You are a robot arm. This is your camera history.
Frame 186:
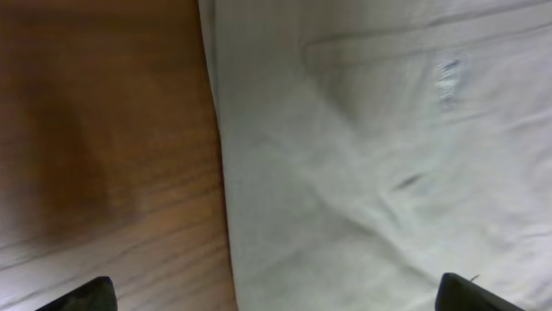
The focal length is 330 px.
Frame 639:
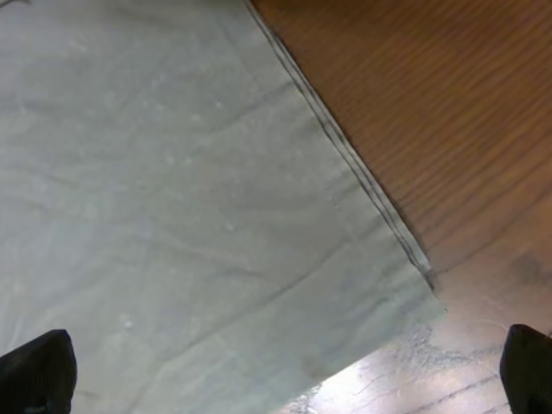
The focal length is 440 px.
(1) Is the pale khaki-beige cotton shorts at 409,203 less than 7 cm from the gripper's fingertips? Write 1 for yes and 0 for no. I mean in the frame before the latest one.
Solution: 0
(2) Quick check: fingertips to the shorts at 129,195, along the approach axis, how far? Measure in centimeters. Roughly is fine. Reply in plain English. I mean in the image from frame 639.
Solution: The approach-axis offset between the TCP and the shorts at 129,195 is 16 cm.
